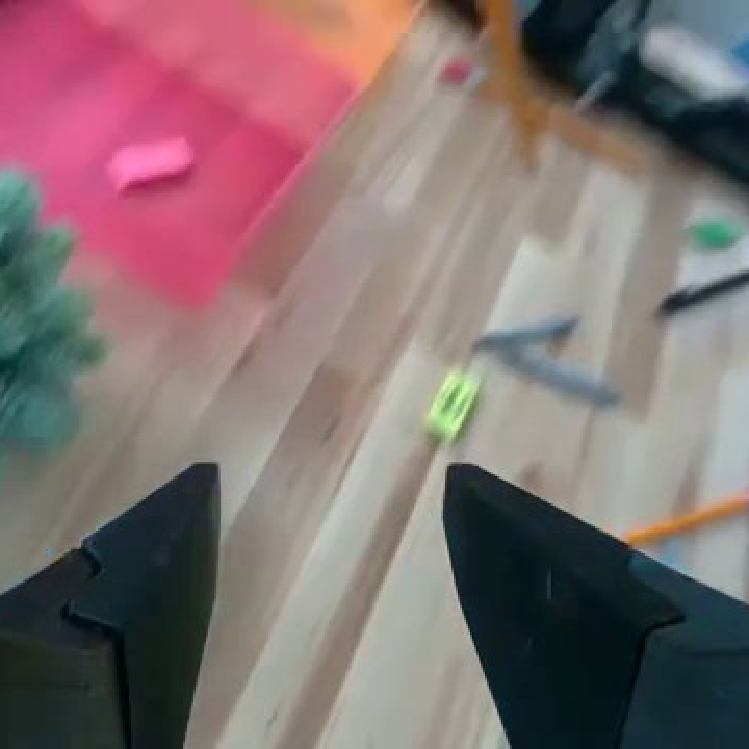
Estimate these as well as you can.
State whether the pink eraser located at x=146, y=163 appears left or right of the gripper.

I'm going with left.

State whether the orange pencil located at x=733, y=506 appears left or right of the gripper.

I'm going with right.

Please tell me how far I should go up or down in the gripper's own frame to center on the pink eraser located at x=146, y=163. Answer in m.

Shift 0.039 metres up.

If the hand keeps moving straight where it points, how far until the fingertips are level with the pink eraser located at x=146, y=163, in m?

0.362 metres in the pointing direction.

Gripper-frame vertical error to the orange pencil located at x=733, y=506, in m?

It's 0.176 metres down.

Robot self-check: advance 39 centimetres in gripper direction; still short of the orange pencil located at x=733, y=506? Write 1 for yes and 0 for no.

0

